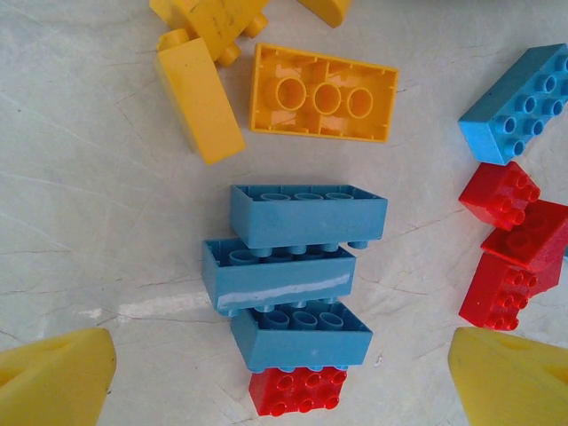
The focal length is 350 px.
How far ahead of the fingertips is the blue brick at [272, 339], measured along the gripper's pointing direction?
45 mm.

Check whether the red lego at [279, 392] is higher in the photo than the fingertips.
No.

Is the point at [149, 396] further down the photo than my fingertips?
Yes.

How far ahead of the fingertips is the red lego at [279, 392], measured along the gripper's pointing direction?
51 mm.

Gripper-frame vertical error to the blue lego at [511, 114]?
Up by 39 mm.

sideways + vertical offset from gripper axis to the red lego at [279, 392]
Left by 1 mm and down by 87 mm.

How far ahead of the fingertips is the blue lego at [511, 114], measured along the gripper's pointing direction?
120 mm.

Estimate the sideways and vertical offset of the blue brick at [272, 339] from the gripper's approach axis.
Left by 3 mm and down by 44 mm.

